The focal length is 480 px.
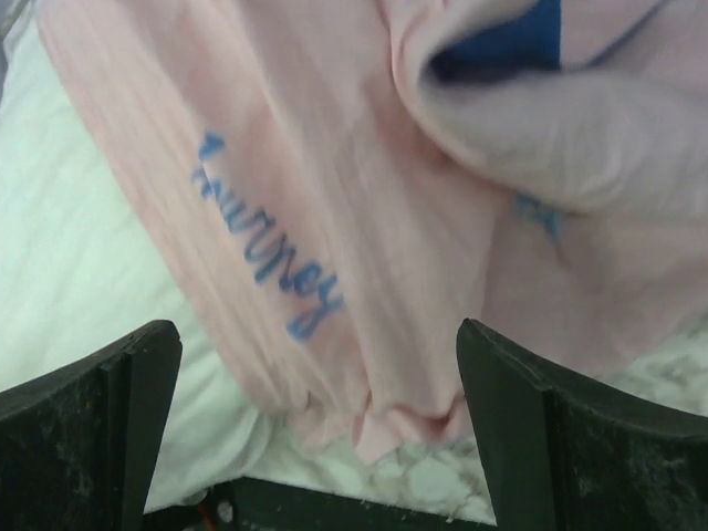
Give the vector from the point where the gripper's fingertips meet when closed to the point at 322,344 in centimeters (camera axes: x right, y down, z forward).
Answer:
(-0.4, 2.0, 9.1)

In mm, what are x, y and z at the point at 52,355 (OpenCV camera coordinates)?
(-199, 60, 306)

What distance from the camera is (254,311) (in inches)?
9.71

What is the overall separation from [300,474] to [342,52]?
1.421 feet

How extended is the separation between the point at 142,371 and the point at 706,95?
29.8cm

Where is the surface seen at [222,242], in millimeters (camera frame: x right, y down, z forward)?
(-66, -11, 238)

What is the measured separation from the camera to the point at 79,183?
262 mm

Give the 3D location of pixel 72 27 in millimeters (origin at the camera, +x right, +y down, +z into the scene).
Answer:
(-154, -130, 253)

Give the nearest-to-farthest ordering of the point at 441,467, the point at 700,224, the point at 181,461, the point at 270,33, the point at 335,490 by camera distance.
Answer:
the point at 270,33
the point at 700,224
the point at 181,461
the point at 441,467
the point at 335,490

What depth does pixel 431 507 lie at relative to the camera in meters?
0.412

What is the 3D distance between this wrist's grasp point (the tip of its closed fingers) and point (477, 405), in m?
0.052

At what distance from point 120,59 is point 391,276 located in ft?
0.592

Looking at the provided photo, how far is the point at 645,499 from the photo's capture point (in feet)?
0.197

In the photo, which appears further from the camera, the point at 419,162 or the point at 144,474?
the point at 419,162

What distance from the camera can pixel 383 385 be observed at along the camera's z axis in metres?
0.240

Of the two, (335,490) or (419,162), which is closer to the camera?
(419,162)

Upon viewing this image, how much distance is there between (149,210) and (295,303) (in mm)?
93

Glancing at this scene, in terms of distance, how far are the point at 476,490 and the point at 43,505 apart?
14.48 inches

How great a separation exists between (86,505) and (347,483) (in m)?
0.416

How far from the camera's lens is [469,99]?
214 mm

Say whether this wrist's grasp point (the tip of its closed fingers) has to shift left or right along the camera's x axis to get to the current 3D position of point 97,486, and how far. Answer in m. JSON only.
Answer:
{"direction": "left", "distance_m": 0.041}

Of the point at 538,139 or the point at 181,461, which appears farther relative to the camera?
the point at 181,461

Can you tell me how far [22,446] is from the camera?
0.235 feet

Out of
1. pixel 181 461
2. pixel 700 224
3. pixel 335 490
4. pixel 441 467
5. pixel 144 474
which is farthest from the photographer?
pixel 335 490

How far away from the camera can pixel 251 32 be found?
21.6cm

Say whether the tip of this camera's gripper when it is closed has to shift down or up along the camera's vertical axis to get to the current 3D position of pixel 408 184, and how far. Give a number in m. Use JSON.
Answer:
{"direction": "up", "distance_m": 0.058}

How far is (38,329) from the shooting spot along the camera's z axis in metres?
0.304
